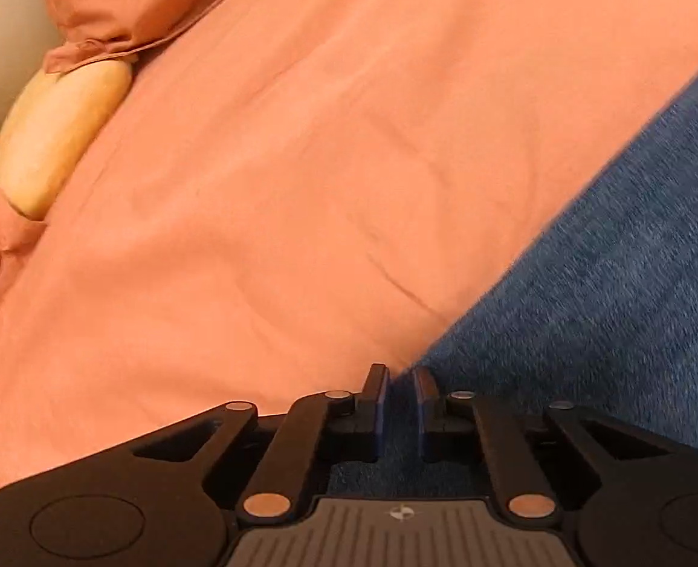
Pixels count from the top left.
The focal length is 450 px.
Q: I need the actual distance from the point at column 502, row 311 to the spot located at column 60, row 135, not the on-screen one.
A: Around 446 millimetres
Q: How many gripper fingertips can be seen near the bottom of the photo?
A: There are two gripper fingertips.
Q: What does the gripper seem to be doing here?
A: It seems to be handling the blue fabric lying on the orange cloth.
Q: What's the straight distance from the orange bed cover located at column 369, row 104 over to the point at column 509, row 445?
A: Around 168 millimetres
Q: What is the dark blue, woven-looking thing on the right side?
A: A piece of blue fabric
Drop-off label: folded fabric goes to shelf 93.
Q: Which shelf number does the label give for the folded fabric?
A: Shelf 93
